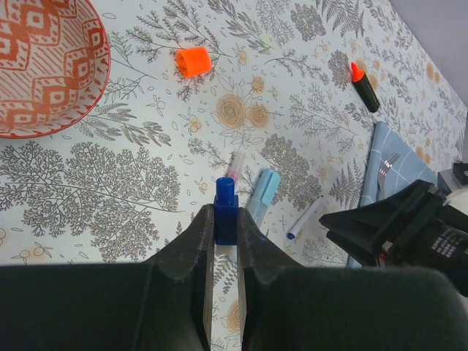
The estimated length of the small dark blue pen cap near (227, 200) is three centimetres.
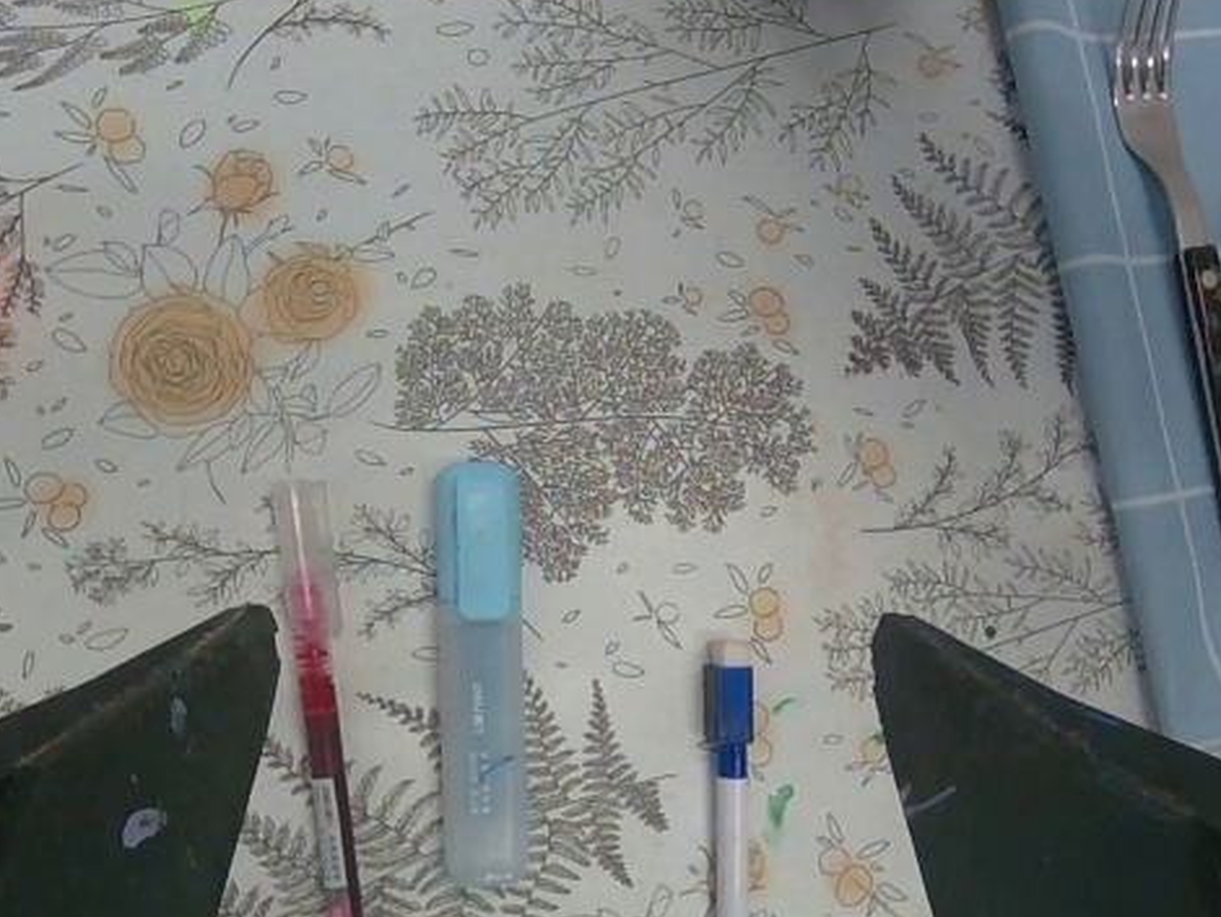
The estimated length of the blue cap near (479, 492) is four centimetres.
